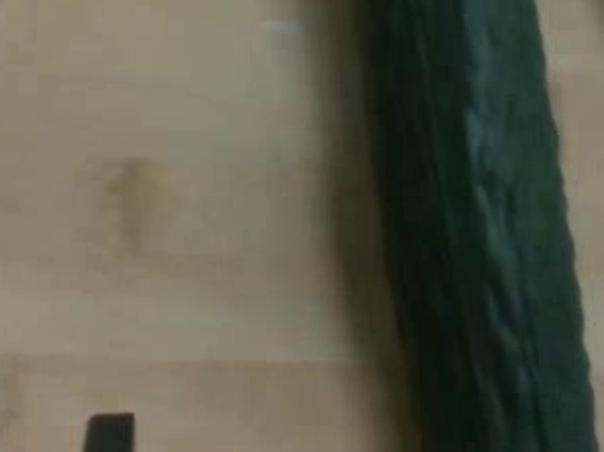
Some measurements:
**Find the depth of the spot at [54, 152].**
28.7 centimeters.

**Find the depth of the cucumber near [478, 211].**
25.1 centimeters.

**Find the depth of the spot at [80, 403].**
27.2 centimeters.

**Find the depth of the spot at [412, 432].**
27.4 centimeters.

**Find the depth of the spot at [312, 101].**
29.3 centimeters.

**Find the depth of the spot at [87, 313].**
27.7 centimeters.

